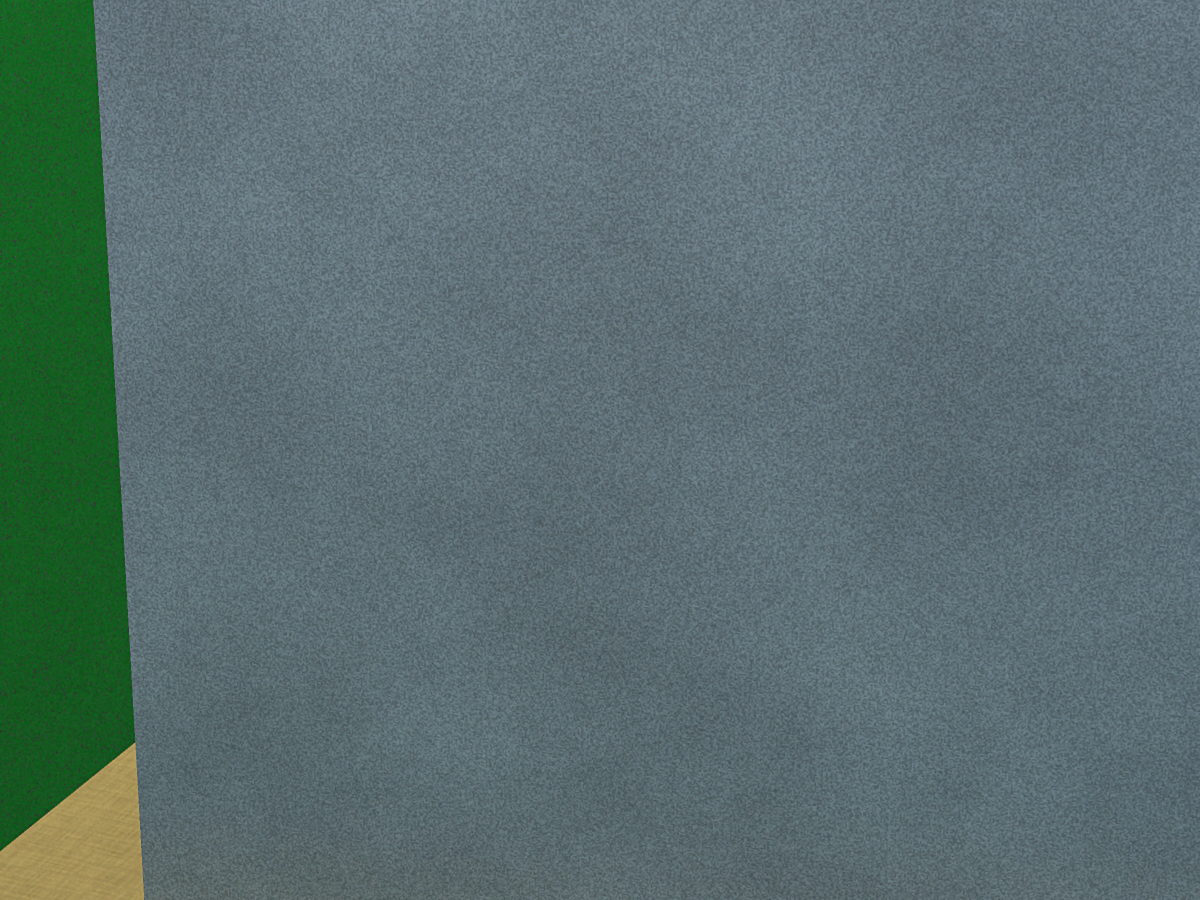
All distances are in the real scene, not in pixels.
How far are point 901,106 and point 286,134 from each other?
4.64 inches

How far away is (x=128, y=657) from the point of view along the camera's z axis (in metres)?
1.684

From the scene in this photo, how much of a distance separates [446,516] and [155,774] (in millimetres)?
92

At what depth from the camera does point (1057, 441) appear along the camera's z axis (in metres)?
0.604

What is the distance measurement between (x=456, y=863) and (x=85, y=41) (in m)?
0.950

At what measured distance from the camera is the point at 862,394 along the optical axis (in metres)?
0.612

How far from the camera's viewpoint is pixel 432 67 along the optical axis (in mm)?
613

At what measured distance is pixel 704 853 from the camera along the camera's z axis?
65.7 centimetres

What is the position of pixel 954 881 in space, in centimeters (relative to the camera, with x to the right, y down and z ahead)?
(6.8, 8.3, 64.3)

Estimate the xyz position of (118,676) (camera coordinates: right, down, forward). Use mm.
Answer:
(-242, 114, 1678)

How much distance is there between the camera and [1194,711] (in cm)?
61.6

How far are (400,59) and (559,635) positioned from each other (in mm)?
117

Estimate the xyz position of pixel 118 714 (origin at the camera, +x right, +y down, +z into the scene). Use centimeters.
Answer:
(-24.3, 13.4, 168.4)

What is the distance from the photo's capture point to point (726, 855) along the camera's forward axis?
655 mm

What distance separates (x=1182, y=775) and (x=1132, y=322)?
89mm

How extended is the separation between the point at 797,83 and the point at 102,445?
3.522 ft

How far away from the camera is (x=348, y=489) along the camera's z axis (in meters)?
0.650

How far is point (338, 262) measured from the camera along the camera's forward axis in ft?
2.075
